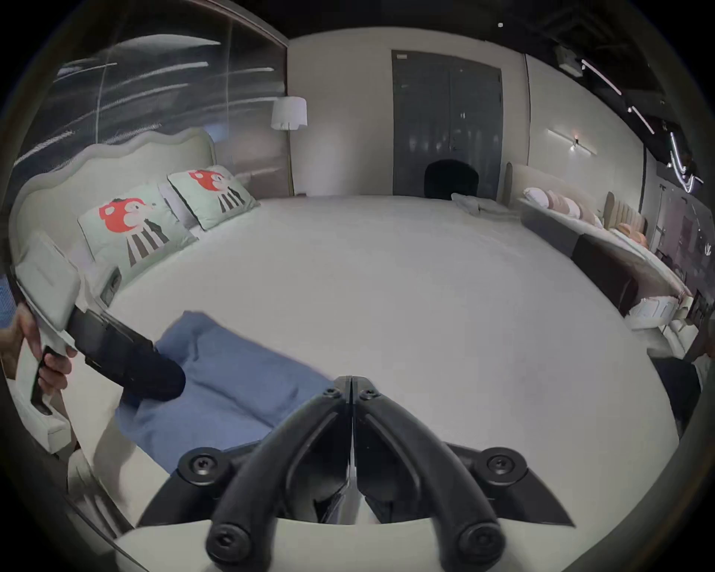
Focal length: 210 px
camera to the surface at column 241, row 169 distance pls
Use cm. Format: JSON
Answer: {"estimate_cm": 161.1}
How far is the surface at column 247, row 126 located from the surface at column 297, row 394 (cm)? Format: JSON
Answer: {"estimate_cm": 238.5}
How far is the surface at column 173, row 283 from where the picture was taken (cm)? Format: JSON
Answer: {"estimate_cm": 40.1}
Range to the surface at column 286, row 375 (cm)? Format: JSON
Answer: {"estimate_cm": 21.7}
